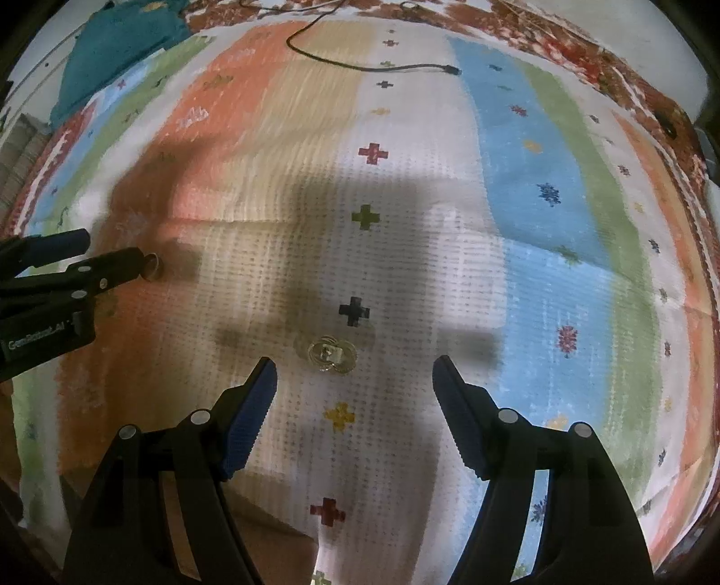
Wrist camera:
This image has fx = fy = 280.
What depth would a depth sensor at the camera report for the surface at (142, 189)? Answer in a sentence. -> From the lens, the surface at (142, 189) is about 16.8 centimetres away.
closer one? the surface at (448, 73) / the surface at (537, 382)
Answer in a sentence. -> Looking at the surface at (448, 73) and the surface at (537, 382), what sits nearer the lens is the surface at (537, 382).
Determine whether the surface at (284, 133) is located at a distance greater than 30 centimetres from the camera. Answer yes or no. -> No.
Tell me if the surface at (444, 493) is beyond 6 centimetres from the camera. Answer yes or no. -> Yes.
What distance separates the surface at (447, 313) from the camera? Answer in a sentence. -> The camera sees the surface at (447, 313) at a depth of 14.3 centimetres.
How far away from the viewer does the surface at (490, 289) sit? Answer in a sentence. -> The surface at (490, 289) lies at roughly 14.5 centimetres from the camera.
